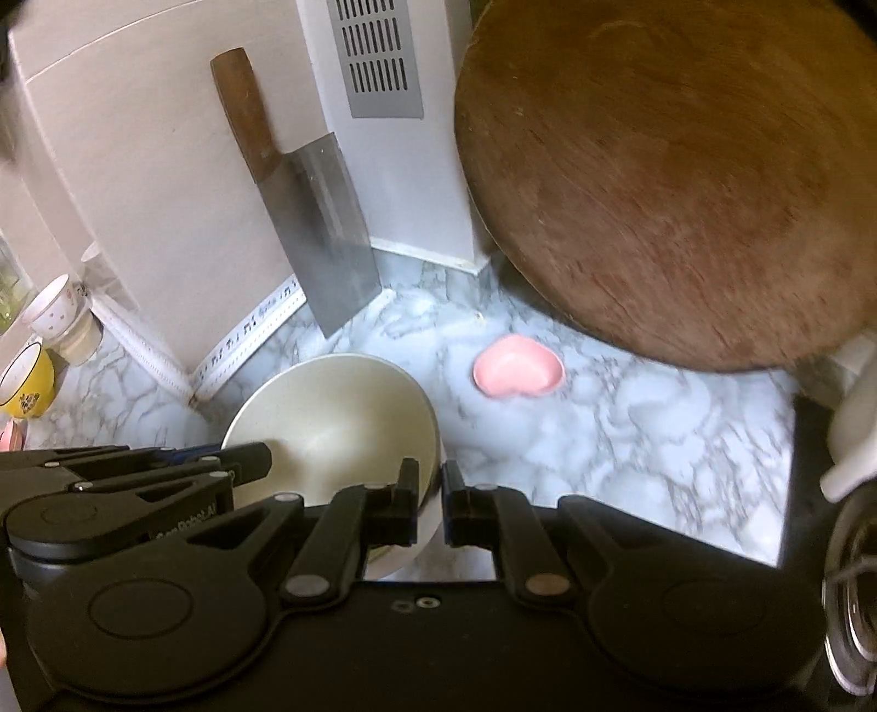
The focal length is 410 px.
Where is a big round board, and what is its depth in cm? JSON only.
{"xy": [675, 176], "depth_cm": 21.1}
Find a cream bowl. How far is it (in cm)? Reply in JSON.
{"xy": [335, 422], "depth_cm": 20.3}
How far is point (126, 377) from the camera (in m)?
0.442
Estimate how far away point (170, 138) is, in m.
0.216
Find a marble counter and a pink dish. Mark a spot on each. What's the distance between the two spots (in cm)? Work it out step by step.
Marble counter: pixel (631, 417), depth ≈ 31.9 cm
Pink dish: pixel (518, 366), depth ≈ 35.2 cm
Difference across the image ≈ 10.4 cm
Depth difference = 35.2 − 31.9 = 3.3 cm
Distance = √(difference across the image² + depth difference²) = √(10.4² + 3.3²) = 10.9 cm
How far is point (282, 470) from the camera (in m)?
0.189
